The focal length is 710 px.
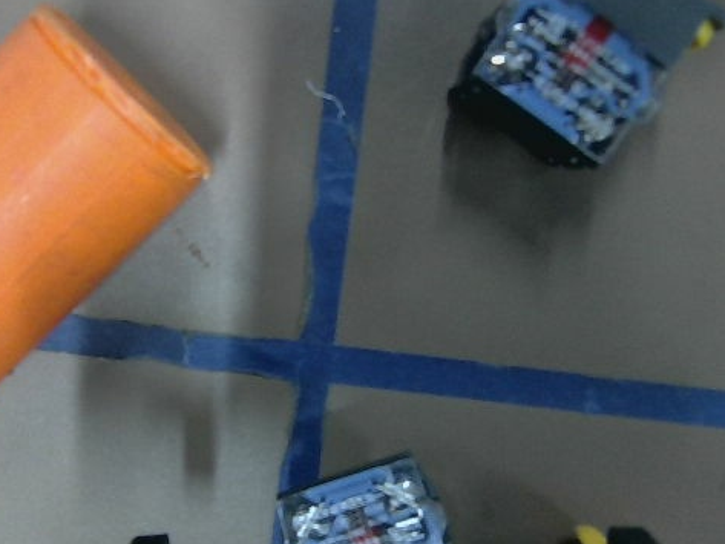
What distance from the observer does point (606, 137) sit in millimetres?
151

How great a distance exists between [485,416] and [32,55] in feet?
0.44

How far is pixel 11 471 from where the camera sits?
0.18 meters

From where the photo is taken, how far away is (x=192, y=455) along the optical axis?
0.18 meters

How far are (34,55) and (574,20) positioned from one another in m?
0.11

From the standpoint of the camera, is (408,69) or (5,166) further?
(408,69)

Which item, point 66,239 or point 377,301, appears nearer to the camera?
point 66,239

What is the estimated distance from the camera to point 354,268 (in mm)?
181

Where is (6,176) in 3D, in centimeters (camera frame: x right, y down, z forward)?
(-6.7, -1.8, 13.1)

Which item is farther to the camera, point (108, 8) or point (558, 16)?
point (108, 8)

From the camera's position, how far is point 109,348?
0.18 m

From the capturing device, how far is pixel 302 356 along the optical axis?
182mm

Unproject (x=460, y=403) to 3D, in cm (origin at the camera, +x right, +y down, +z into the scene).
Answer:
(2.6, 3.4, 18.6)

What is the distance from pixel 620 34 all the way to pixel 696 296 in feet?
0.24

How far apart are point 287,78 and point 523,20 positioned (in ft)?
0.19

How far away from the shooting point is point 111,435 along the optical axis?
0.595 ft

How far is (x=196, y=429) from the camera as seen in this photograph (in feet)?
0.60

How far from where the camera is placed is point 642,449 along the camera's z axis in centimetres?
19.0

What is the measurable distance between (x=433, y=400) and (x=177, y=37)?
0.11 metres

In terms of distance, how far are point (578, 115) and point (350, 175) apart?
0.06 metres

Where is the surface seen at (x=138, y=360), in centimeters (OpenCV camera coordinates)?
(-5.8, 2.3, 18.0)
